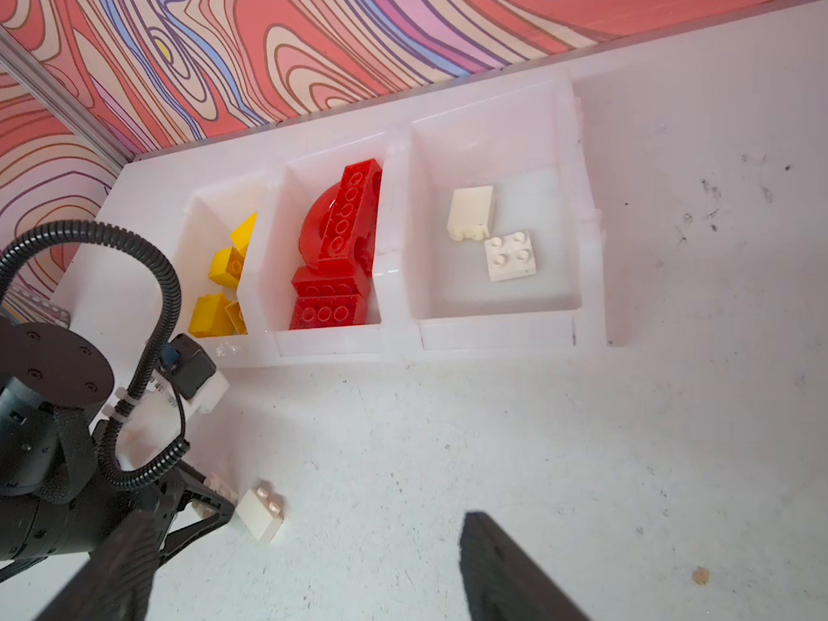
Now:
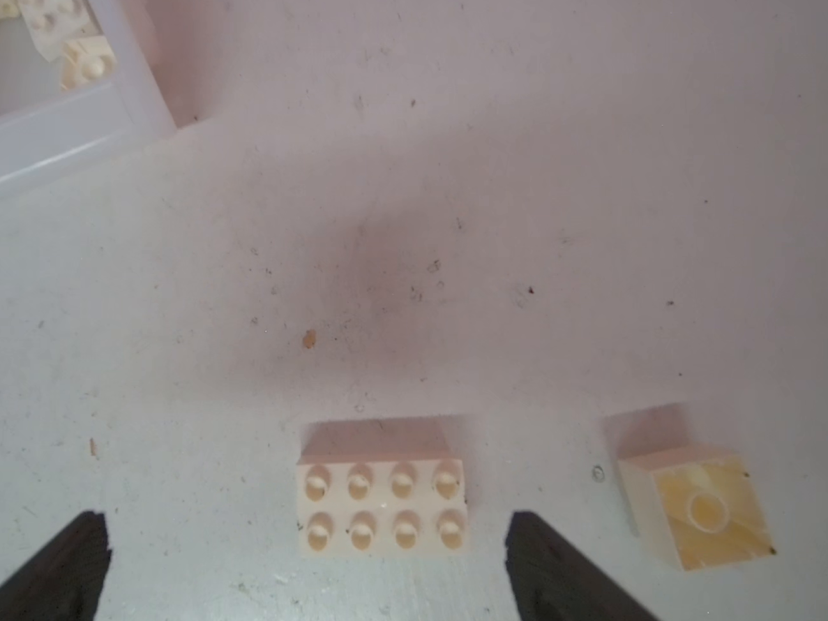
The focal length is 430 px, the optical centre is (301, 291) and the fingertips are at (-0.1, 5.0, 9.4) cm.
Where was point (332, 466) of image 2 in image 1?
out of view
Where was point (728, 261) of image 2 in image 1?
out of view
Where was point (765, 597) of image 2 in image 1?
out of view
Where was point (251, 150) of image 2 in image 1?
[663, 385]
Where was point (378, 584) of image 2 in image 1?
out of view
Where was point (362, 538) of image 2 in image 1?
out of view
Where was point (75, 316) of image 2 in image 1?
[474, 452]
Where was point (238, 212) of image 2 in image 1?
[639, 430]
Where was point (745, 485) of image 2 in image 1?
out of view
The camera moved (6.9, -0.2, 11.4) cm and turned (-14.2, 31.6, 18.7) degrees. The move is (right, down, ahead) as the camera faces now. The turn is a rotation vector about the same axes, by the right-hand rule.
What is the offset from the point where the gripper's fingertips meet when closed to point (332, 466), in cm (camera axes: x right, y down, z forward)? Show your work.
Match in image 1: out of view, so can't triangulate
Depth by eye: about 16.6 cm
Right of the camera: about 1.2 cm
Down from the camera: about 6.3 cm
From the fingertips = (right, down, depth) - fingertips = (1.2, 6.3, 16.6) - (-0.1, 5.0, 9.4) = (1.3, 1.3, 7.2) cm
Between the fingers? no
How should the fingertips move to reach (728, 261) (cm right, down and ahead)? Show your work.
Match in image 1: out of view, so can't triangulate
Depth by eye: about 17.8 cm
Right of the camera = (x - centre x) * depth / focal length = (728 - 301) * 17.8 / 430 = 17.7 cm
Down from the camera = (y - centre y) * depth / focal length = (261 - 291) * 17.8 / 430 = -1.2 cm
From the fingertips = (right, down, depth) - fingertips = (17.7, -1.2, 17.8) - (-0.1, 5.0, 9.4) = (17.8, -6.2, 8.4) cm
Between the fingers? no
